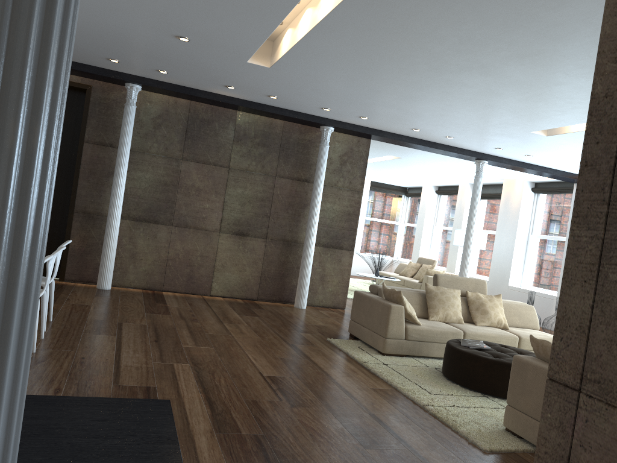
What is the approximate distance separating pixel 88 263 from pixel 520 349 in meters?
5.82

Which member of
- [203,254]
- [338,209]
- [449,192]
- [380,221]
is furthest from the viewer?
[380,221]

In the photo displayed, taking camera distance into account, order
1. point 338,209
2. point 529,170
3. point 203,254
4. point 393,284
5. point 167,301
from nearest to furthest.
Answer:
point 167,301 < point 203,254 < point 338,209 < point 529,170 < point 393,284

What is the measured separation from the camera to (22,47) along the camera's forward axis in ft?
1.37

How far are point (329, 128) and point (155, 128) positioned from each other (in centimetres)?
264

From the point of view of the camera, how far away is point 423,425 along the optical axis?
388 cm

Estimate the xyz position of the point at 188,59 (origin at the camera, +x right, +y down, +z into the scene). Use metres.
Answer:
(-1.38, -1.98, 6.18)

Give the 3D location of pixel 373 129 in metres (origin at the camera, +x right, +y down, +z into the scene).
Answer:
(1.04, -1.63, 8.53)

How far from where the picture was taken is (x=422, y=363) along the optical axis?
5.75 metres

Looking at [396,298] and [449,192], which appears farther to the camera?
[449,192]

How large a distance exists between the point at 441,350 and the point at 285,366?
209 cm

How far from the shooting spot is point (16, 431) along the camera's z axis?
1.58 ft

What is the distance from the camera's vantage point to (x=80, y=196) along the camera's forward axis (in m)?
7.60

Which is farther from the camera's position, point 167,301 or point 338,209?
point 338,209

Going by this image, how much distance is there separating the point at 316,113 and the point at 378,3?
4.14 metres

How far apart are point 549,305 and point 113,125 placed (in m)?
8.61

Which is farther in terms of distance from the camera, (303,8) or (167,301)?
(167,301)

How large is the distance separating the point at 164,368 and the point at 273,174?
4687 millimetres

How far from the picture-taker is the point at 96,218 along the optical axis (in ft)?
25.2

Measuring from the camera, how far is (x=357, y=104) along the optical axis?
710 cm

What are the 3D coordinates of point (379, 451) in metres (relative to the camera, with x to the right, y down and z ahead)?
(0.44, 1.35, 3.29)

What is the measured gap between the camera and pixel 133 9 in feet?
15.8

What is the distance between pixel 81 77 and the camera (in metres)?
7.51
